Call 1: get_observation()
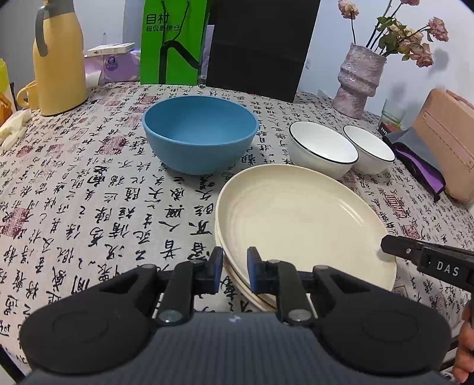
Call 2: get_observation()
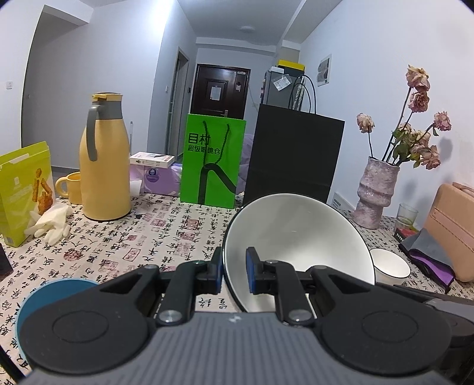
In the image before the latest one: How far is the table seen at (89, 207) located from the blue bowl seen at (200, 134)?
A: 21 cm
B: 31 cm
A: 21 cm
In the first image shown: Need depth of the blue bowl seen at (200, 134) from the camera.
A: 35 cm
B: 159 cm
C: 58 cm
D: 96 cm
A: 35 cm
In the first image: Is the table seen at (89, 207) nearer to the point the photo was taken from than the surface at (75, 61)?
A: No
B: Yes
B: Yes
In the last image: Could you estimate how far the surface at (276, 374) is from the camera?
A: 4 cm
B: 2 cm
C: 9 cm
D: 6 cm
A: 4 cm
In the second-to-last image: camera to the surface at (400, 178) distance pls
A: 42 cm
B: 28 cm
A: 42 cm
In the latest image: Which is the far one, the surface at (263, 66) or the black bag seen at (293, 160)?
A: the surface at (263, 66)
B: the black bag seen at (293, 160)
A: the surface at (263, 66)
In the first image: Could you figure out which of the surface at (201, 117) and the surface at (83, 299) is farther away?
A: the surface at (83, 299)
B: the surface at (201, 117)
B: the surface at (201, 117)
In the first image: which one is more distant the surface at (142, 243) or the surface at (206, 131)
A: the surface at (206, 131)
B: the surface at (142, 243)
A: the surface at (206, 131)
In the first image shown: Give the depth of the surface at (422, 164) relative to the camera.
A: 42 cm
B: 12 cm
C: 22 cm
A: 42 cm
